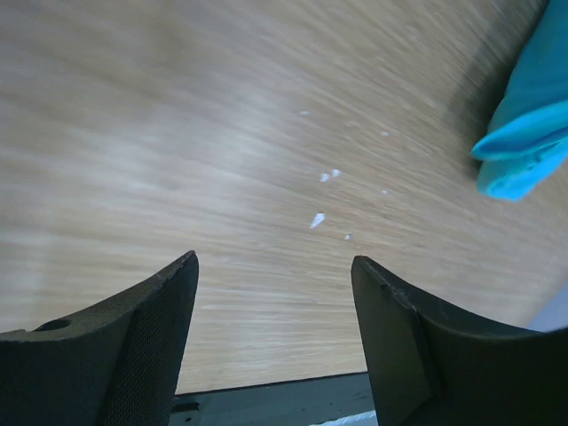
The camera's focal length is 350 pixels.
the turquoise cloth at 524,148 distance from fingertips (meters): 0.27
